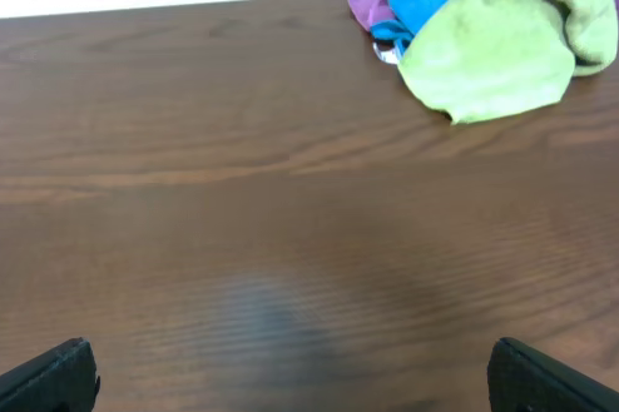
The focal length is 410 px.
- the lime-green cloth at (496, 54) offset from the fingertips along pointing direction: 35.6 centimetres.
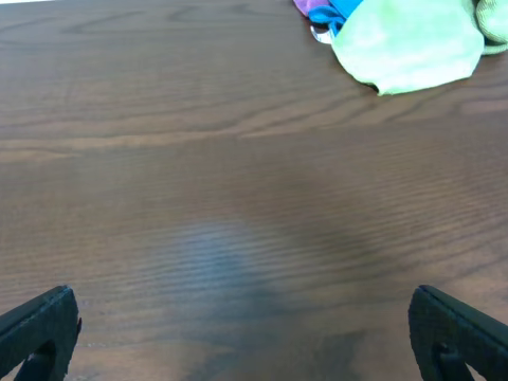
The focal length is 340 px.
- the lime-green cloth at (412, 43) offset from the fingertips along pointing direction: 34.7 centimetres.
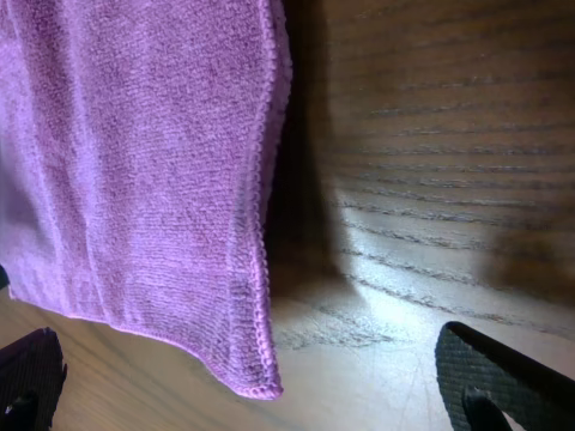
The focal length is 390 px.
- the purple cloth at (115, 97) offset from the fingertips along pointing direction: 9.8 centimetres.
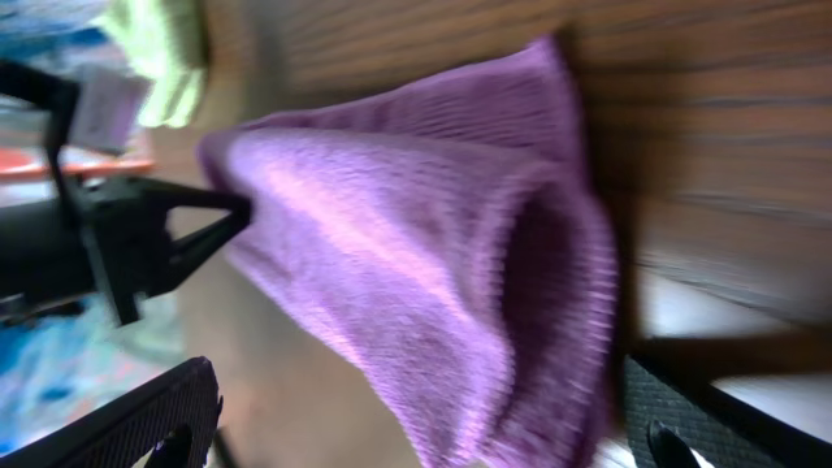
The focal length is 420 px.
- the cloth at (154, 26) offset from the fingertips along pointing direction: 33.2 centimetres.
